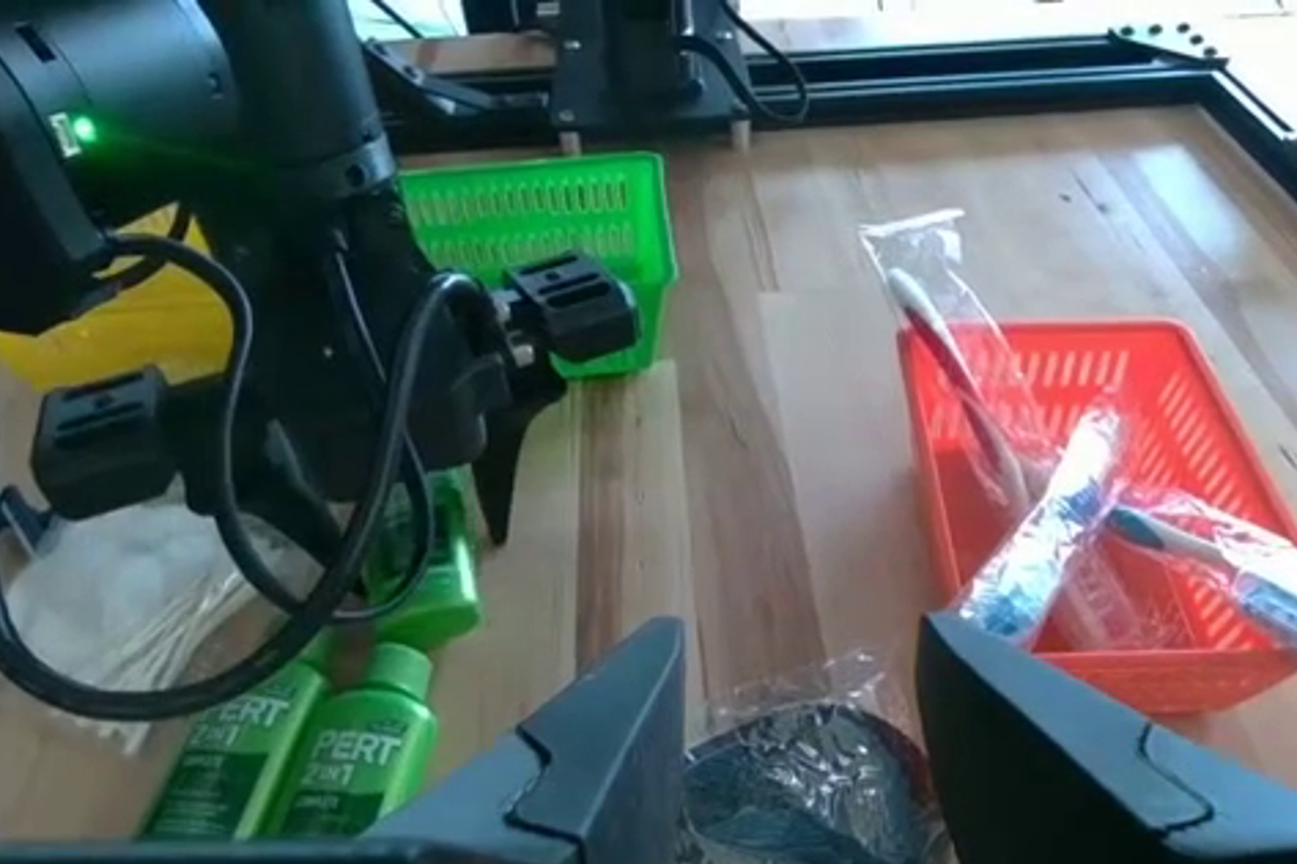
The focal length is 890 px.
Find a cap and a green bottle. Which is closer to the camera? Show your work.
Cap: at (398, 670), depth ≈ 28.8 cm
Green bottle: at (357, 777), depth ≈ 25.8 cm
Comparison: 25.8 < 28.8
Closer to the camera: green bottle
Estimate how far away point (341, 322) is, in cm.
23.2
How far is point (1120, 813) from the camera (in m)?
0.061
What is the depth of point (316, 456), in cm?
25.0
